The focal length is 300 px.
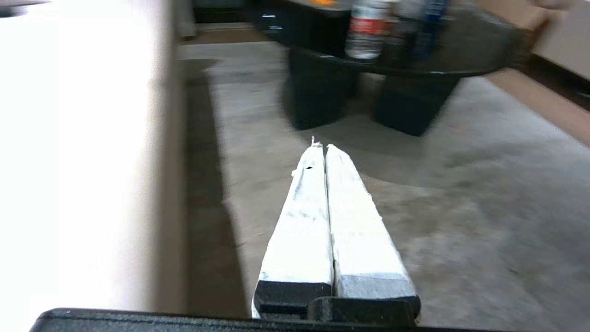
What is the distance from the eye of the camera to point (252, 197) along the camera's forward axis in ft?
3.12

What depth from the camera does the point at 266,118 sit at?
1.25 metres

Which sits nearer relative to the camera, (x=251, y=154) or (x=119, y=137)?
(x=119, y=137)

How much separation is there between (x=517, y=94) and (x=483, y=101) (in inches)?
8.78

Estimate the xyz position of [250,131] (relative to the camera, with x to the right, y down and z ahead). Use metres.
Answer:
(-0.176, -0.155, 1.183)

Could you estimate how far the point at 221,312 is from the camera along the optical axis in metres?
0.70

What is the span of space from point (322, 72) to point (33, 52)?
29.82 inches

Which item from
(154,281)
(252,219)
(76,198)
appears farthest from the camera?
(252,219)

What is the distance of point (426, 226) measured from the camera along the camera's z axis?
91.4 cm

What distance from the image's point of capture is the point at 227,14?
1987 millimetres

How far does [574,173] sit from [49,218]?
5.154 ft

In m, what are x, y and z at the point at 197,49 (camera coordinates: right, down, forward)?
(-0.544, -0.677, 1.662)

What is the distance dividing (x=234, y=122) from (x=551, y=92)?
1.67m

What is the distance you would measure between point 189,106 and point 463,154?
1133 millimetres

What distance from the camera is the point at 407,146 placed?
3.876 ft

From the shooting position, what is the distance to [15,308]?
0.916 feet

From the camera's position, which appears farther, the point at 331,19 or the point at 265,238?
the point at 331,19

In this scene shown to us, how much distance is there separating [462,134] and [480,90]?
0.50 metres

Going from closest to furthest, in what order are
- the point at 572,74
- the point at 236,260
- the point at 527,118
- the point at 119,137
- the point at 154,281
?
the point at 154,281
the point at 119,137
the point at 236,260
the point at 527,118
the point at 572,74

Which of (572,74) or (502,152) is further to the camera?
(572,74)

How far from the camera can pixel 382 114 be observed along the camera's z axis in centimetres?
125.0

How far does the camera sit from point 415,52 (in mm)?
807

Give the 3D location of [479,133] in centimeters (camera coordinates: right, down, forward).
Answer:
(79.9, -16.4, 128.4)
